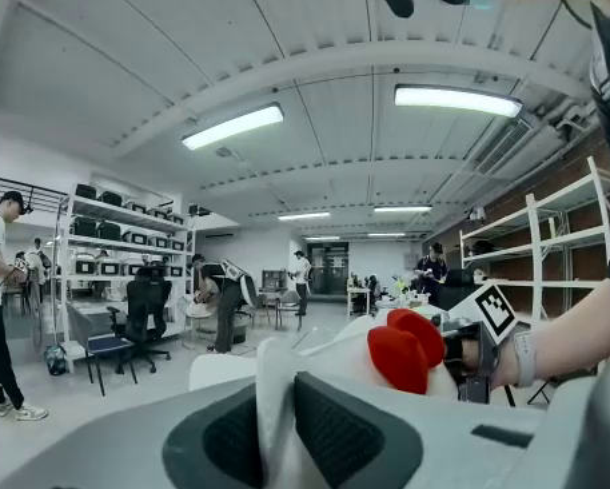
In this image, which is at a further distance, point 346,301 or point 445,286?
point 346,301

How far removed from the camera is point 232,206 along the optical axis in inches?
185.76

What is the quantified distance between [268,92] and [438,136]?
2.215m

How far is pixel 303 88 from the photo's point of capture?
6.107ft

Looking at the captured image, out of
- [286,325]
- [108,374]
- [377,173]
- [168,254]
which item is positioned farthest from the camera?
[286,325]

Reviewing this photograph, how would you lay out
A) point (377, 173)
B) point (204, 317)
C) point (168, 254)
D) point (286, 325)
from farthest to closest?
point (286, 325) → point (377, 173) → point (168, 254) → point (204, 317)

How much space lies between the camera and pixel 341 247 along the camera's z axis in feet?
17.126

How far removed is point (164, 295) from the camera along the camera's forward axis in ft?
5.978

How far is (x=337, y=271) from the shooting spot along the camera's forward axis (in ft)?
17.011

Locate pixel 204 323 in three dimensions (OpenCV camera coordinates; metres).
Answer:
(-1.748, 1.369, 3.078)

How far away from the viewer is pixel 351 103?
6.733ft

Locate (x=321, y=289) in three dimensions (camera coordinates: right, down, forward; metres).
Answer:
(0.432, 1.162, 5.189)

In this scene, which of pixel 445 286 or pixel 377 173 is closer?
pixel 445 286

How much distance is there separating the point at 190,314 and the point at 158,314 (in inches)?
30.60

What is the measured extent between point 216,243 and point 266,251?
1.363 meters

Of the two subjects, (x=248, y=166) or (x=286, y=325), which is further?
(x=286, y=325)

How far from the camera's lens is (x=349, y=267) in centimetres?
516.4

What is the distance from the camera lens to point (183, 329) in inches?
108.00

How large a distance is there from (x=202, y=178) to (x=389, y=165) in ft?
10.882

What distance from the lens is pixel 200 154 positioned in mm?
2813

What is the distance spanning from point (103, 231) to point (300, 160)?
9.811ft

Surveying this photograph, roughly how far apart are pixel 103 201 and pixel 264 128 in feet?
7.340

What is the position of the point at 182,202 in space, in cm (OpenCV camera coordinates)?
(-230.7, -86.7, 345.0)
